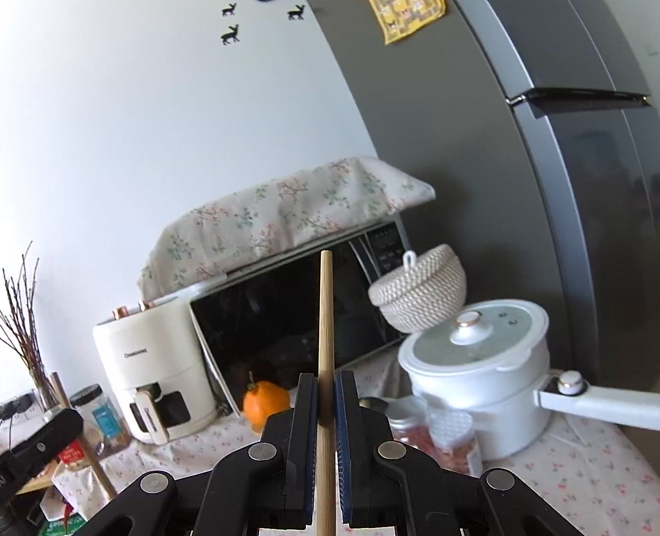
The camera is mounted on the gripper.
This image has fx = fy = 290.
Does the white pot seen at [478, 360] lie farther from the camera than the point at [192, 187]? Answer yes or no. no
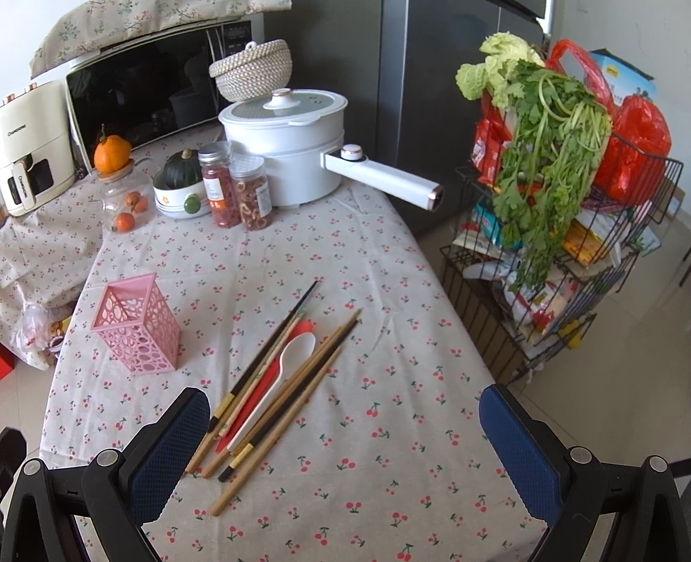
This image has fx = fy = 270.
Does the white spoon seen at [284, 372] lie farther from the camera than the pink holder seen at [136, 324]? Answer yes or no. yes
